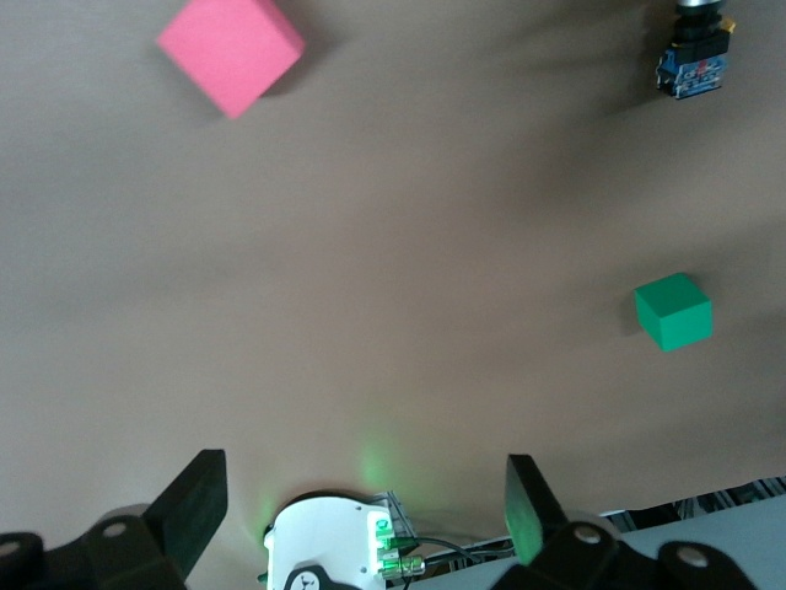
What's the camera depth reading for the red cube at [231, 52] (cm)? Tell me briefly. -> 28.3 cm from the camera.
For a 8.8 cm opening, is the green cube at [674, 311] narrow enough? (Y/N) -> Y
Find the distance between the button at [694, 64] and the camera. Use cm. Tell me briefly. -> That's 34.0 cm.
